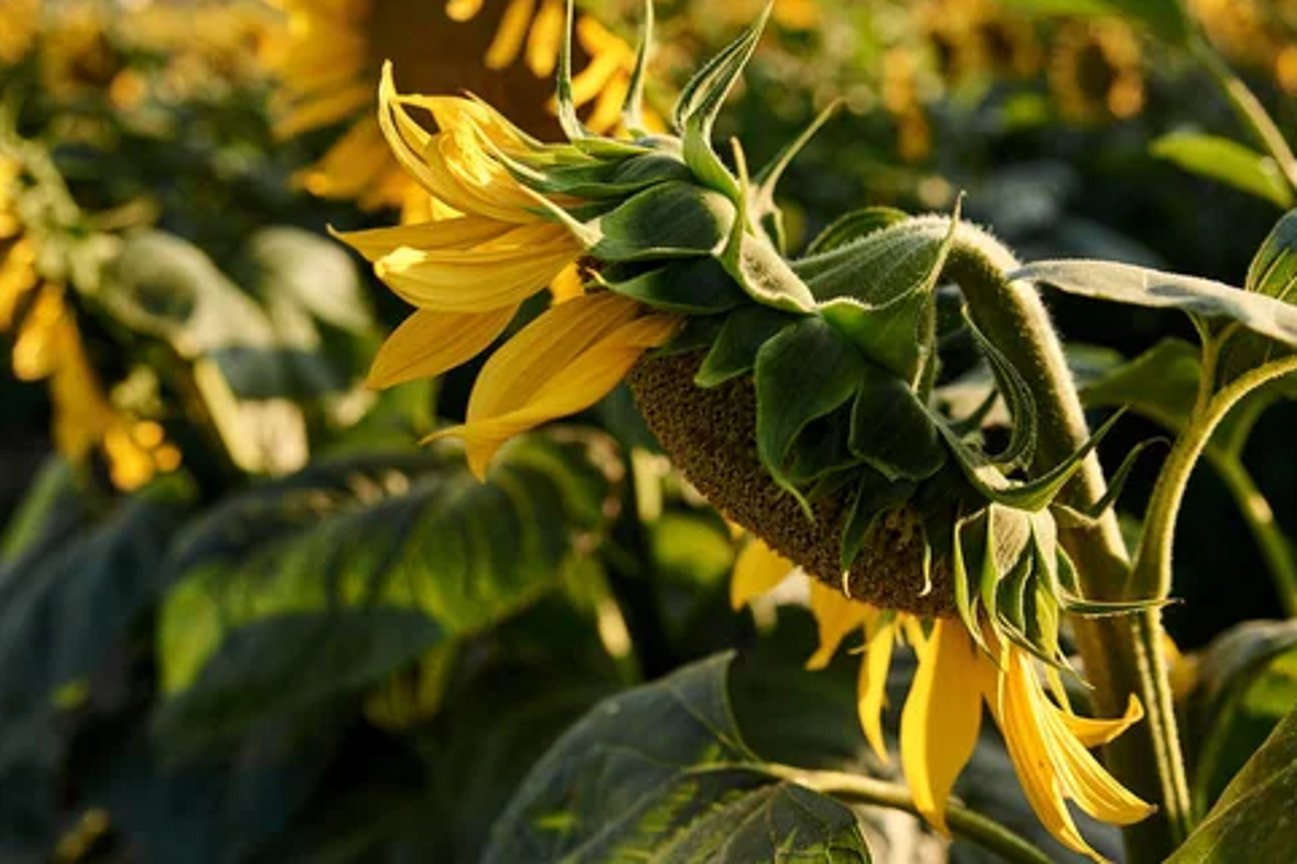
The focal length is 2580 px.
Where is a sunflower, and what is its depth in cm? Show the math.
Pixel: (760, 402)
Edge pixels: (388, 71), (1147, 806)
Span in the image = sqrt((1147 - 388)^2 + (806 - 71)^2) = 1057 px
Physical span: about 27.5 cm
Depth = focal length * physical span / span in the image = 2580 * 27.5 / 1057 = 67.1 cm
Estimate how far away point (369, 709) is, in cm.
147.6
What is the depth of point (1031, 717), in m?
0.692
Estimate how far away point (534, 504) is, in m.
1.152
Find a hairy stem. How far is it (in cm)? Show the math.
Pixel: (1091, 547)
Edge pixels: (988, 235), (1177, 843)
Span in the image = sqrt((1177 - 988)^2 + (843 - 235)^2) = 637 px
Physical span: about 17.3 cm
Depth = focal length * physical span / span in the image = 2580 * 17.3 / 637 = 70.1 cm
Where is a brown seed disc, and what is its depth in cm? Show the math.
Pixel: (768, 504)
Edge pixels: (628, 375), (943, 617)
Span in the image = sqrt((943 - 628)^2 + (617 - 375)^2) = 397 px
Physical span: about 10.4 cm
Depth = focal length * physical span / span in the image = 2580 * 10.4 / 397 = 67.6 cm
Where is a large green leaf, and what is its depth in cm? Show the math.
Pixel: (364, 577)
Edge pixels: (160, 658), (606, 469)
Span in the image = sqrt((606 - 160)^2 + (658 - 469)^2) = 484 px
Physical span: about 22.0 cm
Depth = focal length * physical span / span in the image = 2580 * 22.0 / 484 = 117.3 cm
